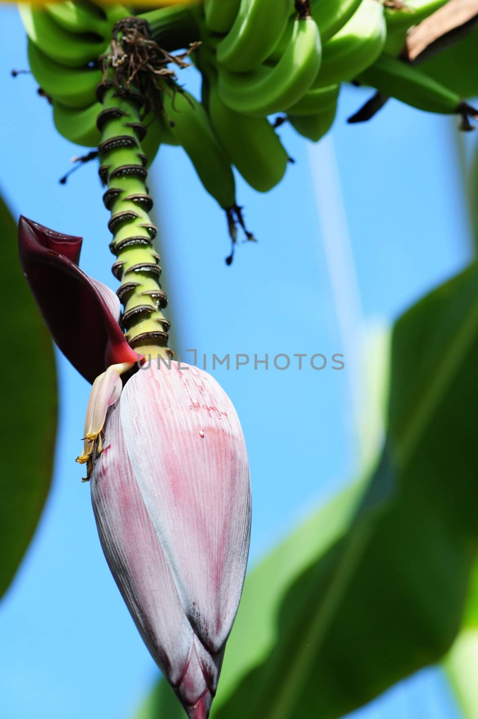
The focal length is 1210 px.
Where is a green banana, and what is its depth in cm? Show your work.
Location: (201, 147)
Edges: (175, 93), (232, 206)
Apparent span = sqrt((232 - 175)^2 + (206 - 93)^2) = 127 px
Actual span ≈ 9.0 cm
Depth = focal length * actual span / apparent span = 1210 * 9.0 / 127 = 85.7 cm
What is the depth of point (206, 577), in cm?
59.9
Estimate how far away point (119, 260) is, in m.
0.69
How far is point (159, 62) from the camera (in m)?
0.78
